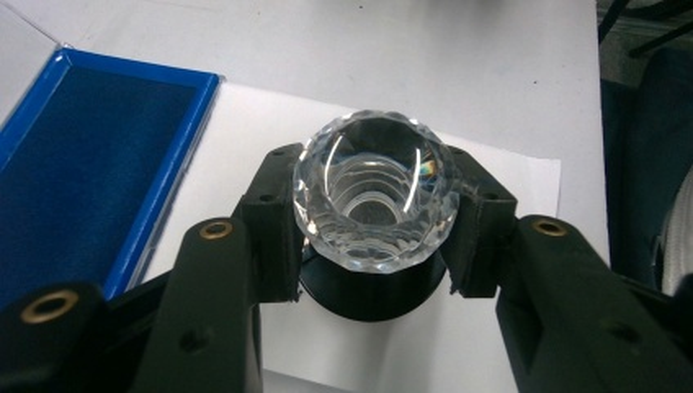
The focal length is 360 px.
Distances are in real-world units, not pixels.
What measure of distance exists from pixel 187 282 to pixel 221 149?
0.12 m

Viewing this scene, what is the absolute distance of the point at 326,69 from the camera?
0.19 m

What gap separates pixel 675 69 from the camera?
23.9 cm

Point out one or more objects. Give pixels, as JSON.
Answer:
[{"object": "faceted clear crystal knob", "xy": [375, 200]}]

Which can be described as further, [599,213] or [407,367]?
[599,213]

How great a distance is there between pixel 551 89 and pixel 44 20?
283 millimetres

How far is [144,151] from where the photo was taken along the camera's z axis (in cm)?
15.2

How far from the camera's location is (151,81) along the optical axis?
0.17 m

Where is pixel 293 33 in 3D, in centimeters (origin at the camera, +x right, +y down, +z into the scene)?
(-3.0, -9.0, 19.6)

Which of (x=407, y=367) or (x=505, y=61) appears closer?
(x=407, y=367)

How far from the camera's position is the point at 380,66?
186mm

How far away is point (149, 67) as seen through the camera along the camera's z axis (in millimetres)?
169

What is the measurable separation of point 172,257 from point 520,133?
168 mm

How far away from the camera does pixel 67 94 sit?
16.5 centimetres

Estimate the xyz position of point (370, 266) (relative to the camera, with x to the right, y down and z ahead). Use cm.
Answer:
(0.5, 1.5, 7.8)

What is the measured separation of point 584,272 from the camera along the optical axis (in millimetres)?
62

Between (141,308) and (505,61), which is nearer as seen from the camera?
(141,308)

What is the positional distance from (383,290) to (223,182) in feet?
0.31
